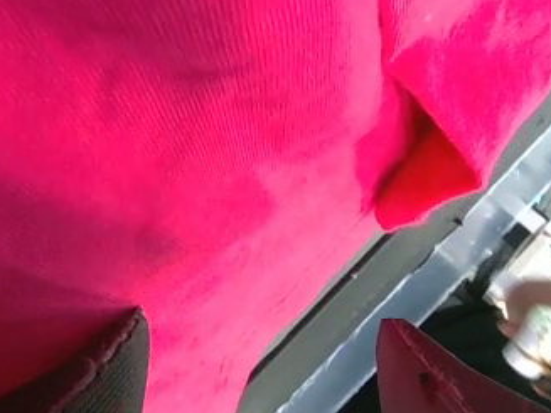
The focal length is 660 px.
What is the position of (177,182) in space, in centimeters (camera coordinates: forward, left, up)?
(12.2, 1.8, 0.4)

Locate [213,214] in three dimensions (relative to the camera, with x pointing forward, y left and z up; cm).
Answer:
(13.6, 1.3, -0.2)

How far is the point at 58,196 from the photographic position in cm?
10.3

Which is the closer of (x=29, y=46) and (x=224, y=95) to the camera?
(x=29, y=46)

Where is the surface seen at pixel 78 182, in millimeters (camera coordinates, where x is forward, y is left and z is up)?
(104, 31, 4)

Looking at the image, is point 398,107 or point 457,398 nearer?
point 457,398

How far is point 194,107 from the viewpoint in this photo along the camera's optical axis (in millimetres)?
109

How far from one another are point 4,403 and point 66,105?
43 millimetres

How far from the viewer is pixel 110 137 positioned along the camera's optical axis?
0.103 m

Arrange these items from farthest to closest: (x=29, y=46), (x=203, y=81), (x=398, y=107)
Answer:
1. (x=398, y=107)
2. (x=203, y=81)
3. (x=29, y=46)

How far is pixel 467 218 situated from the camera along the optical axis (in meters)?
0.454

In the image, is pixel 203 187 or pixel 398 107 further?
pixel 398 107

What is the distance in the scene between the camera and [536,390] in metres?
0.992

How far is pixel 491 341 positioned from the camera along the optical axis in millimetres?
1072

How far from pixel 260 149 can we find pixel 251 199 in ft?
0.052

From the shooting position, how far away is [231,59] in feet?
0.342

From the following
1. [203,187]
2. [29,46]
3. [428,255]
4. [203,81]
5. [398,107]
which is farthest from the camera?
[428,255]

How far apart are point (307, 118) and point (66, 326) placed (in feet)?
0.204

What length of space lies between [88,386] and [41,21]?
0.172 ft

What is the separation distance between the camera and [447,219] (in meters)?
0.392

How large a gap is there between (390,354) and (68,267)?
62 mm

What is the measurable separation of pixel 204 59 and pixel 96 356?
54mm

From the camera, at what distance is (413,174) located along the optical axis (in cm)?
19.7
